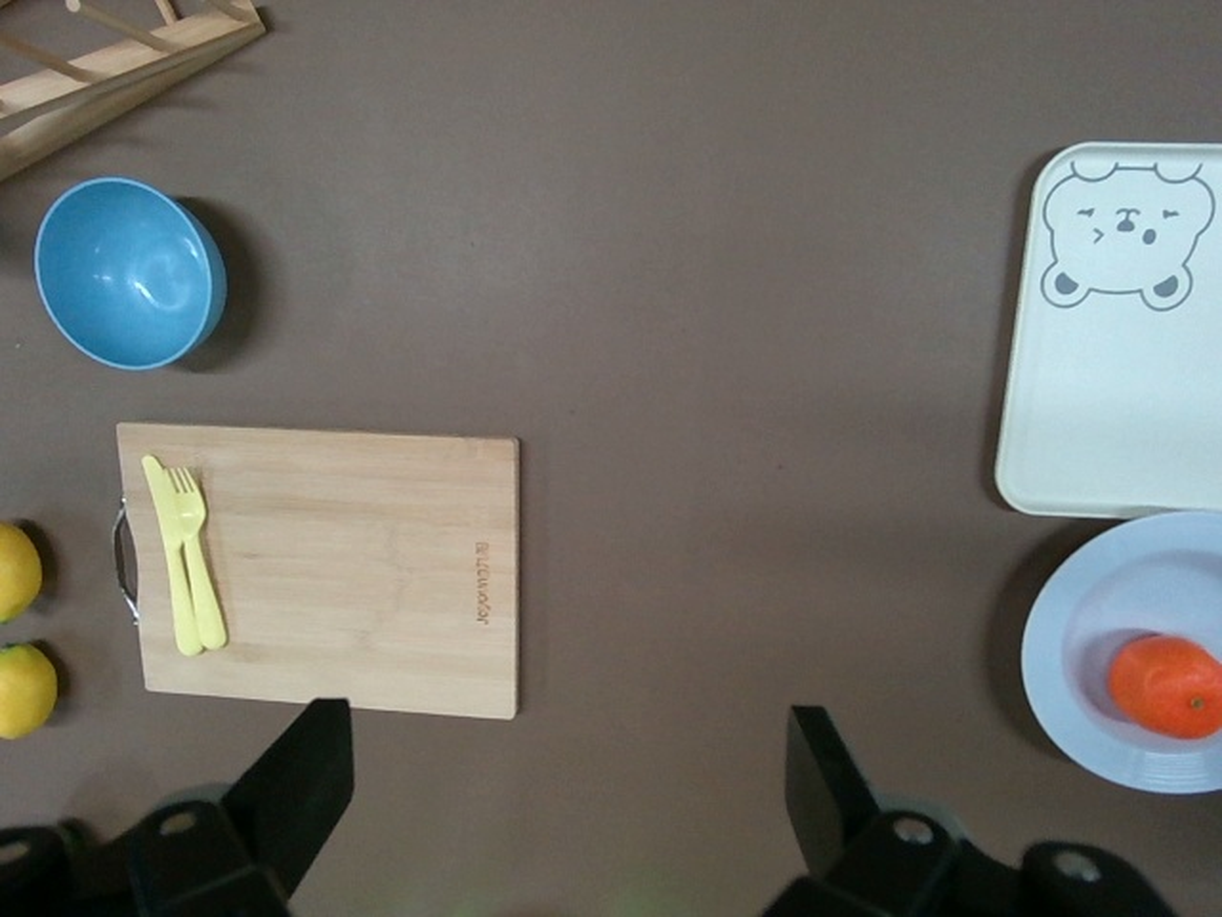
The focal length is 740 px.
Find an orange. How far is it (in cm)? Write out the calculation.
Location: (1165, 679)
Edge pixels: (1164, 635), (1164, 734)
Apparent size = 734 - 635 = 99 px
Actual size ≈ 7.3 cm
Distance from the camera = focal length · actual size / apparent size = 740 · 7.3 / 99 = 54.6 cm
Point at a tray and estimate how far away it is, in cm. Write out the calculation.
Location: (1114, 386)
Edge pixels: (1108, 144), (1108, 516)
Apparent size = 516 - 144 = 372 px
Actual size ≈ 27.1 cm
Distance from the camera = focal length · actual size / apparent size = 740 · 27.1 / 372 = 53.9 cm
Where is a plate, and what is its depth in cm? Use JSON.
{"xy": [1148, 577], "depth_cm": 56.8}
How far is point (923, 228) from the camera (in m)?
0.53
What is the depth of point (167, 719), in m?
0.66
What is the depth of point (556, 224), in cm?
55.1
